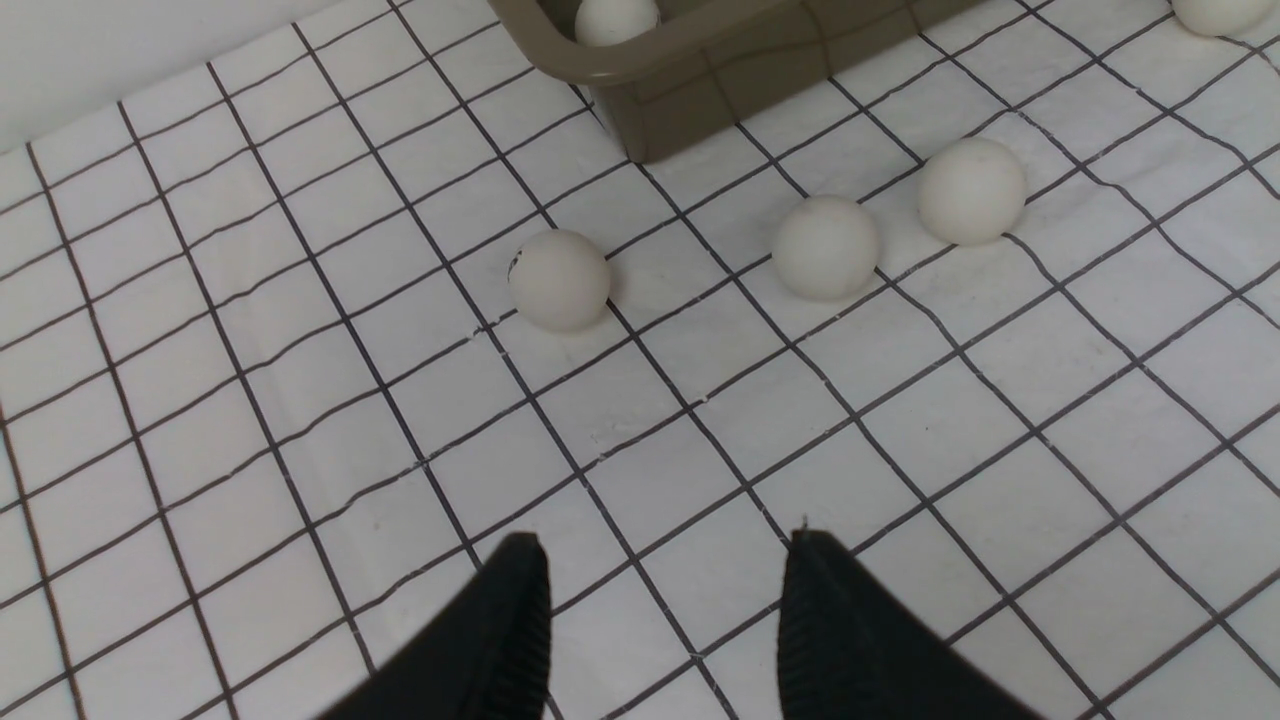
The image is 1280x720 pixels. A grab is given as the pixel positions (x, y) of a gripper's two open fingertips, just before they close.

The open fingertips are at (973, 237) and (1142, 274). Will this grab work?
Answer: No

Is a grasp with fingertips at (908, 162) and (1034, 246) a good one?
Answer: Yes

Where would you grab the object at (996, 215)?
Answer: [[888, 189], [1045, 226]]

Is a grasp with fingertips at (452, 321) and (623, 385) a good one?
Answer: No

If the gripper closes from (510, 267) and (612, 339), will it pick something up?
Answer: Yes

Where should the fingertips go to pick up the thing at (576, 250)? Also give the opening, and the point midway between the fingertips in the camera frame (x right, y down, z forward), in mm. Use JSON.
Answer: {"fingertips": [[485, 266], [654, 320]], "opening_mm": 77, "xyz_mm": [-30, -32, 362]}

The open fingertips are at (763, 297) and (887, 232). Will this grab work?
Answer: Yes

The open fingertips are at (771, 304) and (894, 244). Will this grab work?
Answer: Yes

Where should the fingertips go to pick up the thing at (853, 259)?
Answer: [[746, 256], [903, 270]]

